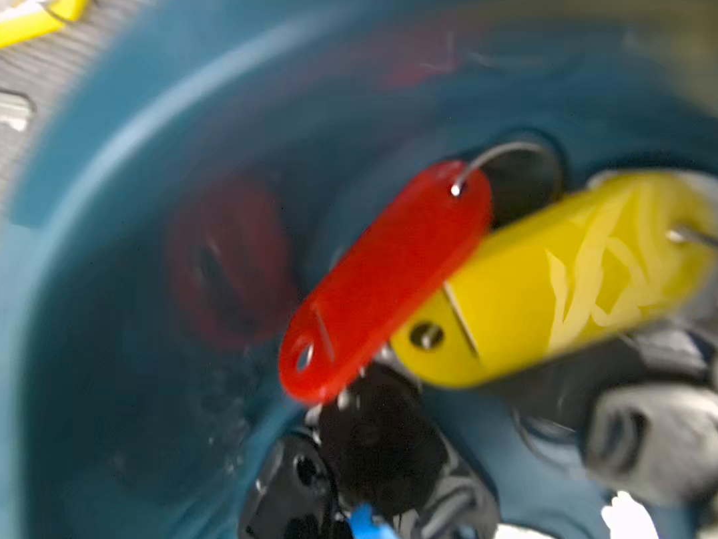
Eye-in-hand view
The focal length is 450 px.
In a horizontally flipped copy of this photo, which side of the red-tagged key at 424,220 would the yellow tag at 584,270 be on: left or right? -> left
In the camera's view, should the gripper head right or left to get from the red-tagged key at 424,220 to the yellow tag at 584,270? -> right
